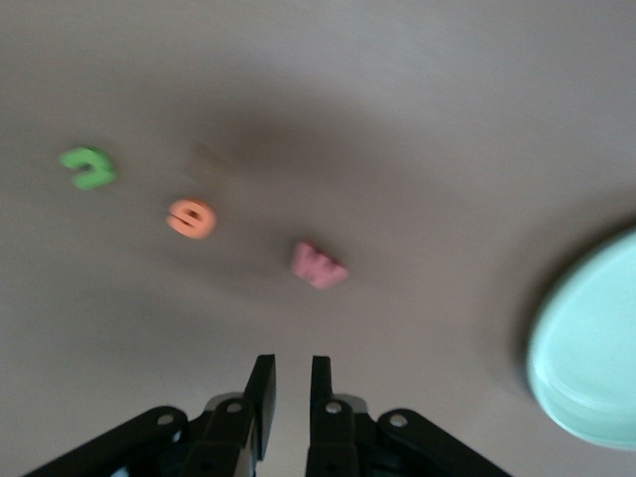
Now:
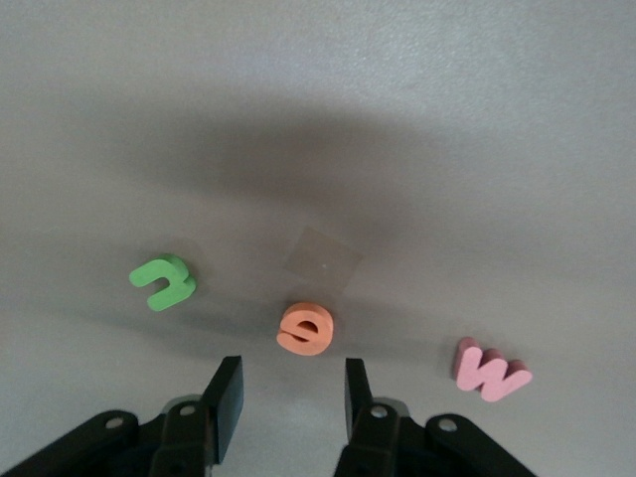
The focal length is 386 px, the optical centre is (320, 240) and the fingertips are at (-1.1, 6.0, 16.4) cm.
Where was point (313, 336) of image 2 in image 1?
[195, 222]
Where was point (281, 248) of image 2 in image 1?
[179, 157]
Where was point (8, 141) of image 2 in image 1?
out of view
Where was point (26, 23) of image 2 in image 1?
out of view
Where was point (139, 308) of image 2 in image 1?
[65, 185]
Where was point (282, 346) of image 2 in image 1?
[172, 226]
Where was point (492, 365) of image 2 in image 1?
[320, 261]
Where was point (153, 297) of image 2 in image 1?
[78, 178]
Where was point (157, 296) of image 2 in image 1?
[81, 177]
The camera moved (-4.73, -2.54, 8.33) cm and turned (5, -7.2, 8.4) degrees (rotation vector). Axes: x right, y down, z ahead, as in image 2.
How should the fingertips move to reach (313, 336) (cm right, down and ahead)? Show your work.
In image 1: (195, 222)
Lens distortion: small
Without the rotation = (195, 222) rotated by (-5, 7.2, -8.4) degrees = (248, 270)
Parallax in y = 270 - 336 = -66 px
Pixels from centre = 270 - 240 = 30 px
Depth = (focal length * move down - pixels from centre * move ahead) / parallax = (386 * (-2.54) - 30 * 8.33) / (-66) = (-980.44 - 249.9) / (-66) = -1230.34 / (-66) = 18.6 cm
Right of the camera = (x - centre x) * depth / focal length = (313 - 320) * 18.6 / 386 = -0.3 cm
Down from the camera = (y - centre y) * depth / focal length = (336 - 240) * 18.6 / 386 = 4.6 cm
Offset = (right, down, depth) - fingertips = (-0.3, 4.6, 18.6) - (-1.1, 6.0, 16.4) = (0.8, -1.4, 2.2) cm
Between the fingers? no
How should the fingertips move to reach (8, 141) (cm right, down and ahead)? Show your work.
In image 1: out of view, so can't triangulate
Estimated depth: about 17.1 cm
Right of the camera: about -14.0 cm
Down from the camera: about -4.4 cm
Offset = (right, down, depth) - fingertips = (-14.0, -4.4, 17.1) - (-1.1, 6.0, 16.4) = (-12.9, -10.4, 0.7) cm
Between the fingers? no
